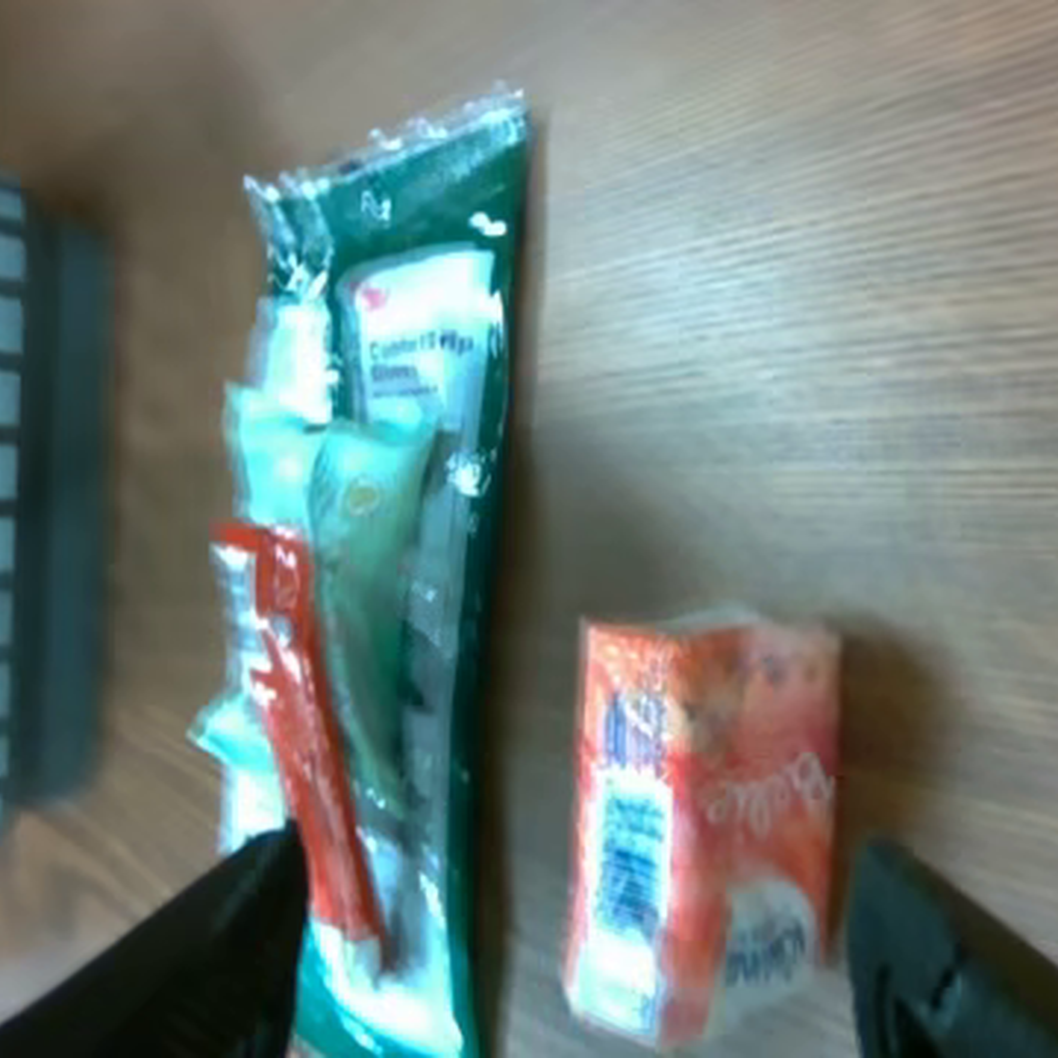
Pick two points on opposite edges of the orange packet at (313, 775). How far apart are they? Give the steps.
Physical size ≈ 12.4 cm
Opposite edges: (260, 528), (351, 948)
Size in the image = sqrt((351 - 260)^2 + (948 - 528)^2) = 430 px
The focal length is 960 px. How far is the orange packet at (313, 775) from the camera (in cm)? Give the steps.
Distance from the camera = focal length * physical size / size in the image = 960 * 12.4 / 430 = 27.7 cm
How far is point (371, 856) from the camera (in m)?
0.272
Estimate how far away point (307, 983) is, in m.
0.324
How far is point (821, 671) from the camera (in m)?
0.192
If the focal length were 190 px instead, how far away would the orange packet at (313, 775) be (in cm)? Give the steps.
Distance from the camera = focal length * physical size / size in the image = 190 * 12.4 / 430 = 5.5 cm
